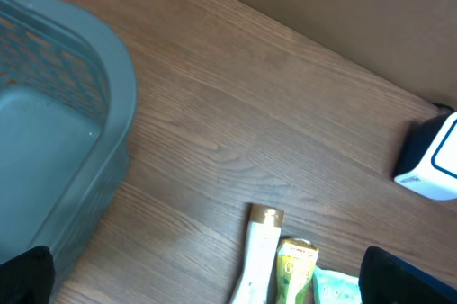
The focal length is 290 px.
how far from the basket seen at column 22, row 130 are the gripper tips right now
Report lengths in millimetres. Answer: ~438 millimetres
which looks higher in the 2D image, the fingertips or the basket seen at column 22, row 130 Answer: the basket seen at column 22, row 130
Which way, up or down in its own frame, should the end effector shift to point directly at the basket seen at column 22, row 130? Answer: down
